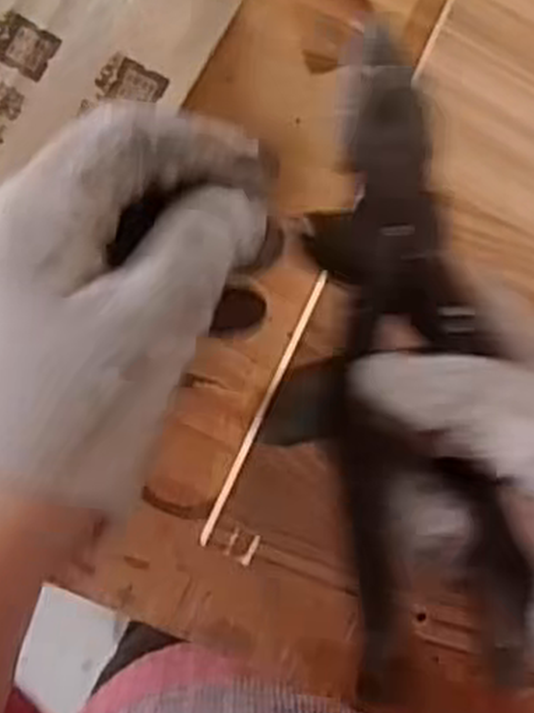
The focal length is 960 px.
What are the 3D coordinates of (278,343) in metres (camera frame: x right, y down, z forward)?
(0.004, -0.005, 0.364)

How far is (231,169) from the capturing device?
9.89 inches

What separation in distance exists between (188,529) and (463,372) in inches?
5.77

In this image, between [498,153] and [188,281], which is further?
[498,153]

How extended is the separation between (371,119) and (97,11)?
115 mm

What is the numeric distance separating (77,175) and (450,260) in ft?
0.366

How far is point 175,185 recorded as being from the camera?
251 millimetres

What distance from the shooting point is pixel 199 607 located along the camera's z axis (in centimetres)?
36.7

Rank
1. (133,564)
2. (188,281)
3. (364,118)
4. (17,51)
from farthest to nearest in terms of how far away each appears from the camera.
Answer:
(133,564) → (17,51) → (364,118) → (188,281)

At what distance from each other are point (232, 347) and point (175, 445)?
0.137ft

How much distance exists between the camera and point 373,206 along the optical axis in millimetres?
279

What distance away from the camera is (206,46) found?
335 mm

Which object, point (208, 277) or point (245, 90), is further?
point (245, 90)

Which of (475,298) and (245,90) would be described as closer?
(475,298)

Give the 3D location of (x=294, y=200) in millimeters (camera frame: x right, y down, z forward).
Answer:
(10, -58, 355)

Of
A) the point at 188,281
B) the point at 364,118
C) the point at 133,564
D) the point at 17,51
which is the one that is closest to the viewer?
the point at 188,281

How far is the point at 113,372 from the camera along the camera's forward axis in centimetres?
21.9

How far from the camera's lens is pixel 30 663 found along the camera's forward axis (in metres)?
1.139

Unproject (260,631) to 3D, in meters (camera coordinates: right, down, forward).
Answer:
(-0.002, 0.102, 0.370)

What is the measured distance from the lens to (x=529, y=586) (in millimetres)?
269

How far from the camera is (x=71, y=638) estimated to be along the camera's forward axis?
115.3cm

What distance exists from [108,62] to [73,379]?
0.508 feet

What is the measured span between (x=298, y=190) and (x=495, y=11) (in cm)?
10.0
